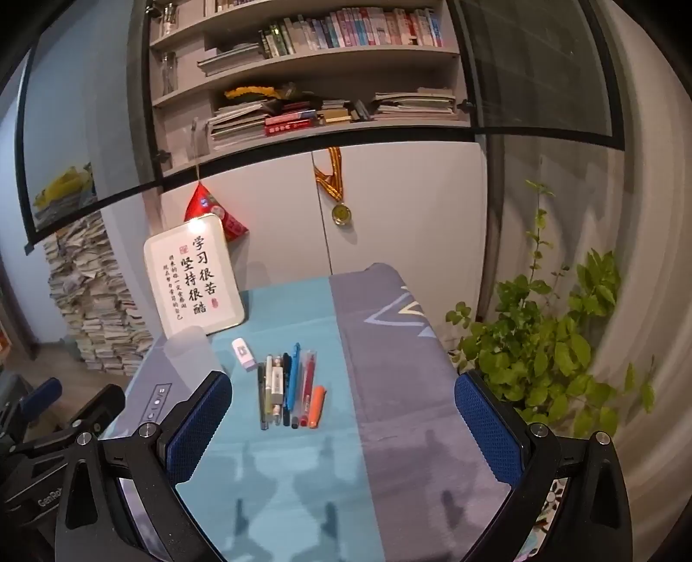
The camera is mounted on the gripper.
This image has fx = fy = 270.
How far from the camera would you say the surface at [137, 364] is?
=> 107.7 cm
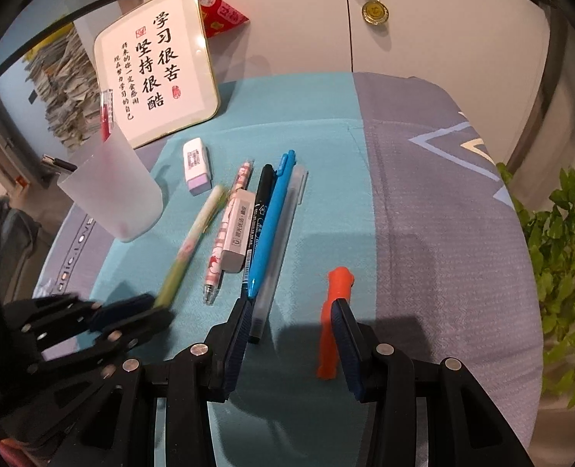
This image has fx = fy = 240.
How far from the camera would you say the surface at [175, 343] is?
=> 13.8 cm
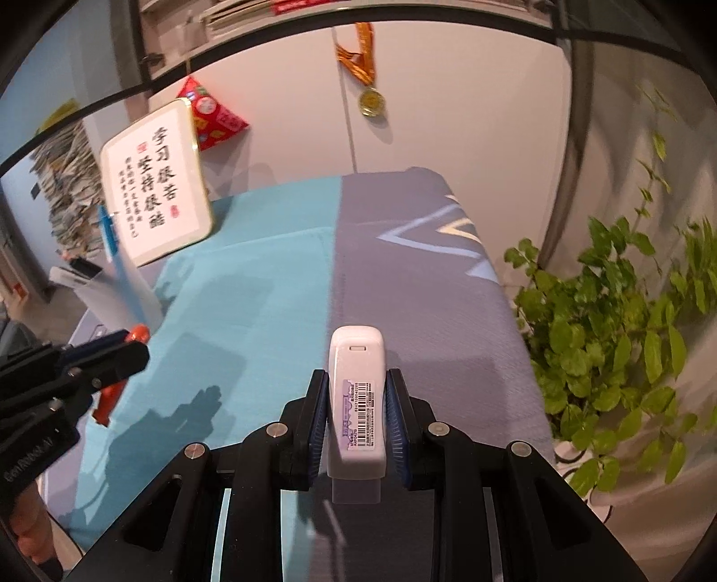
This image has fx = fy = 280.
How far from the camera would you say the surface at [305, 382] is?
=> 18.6 cm
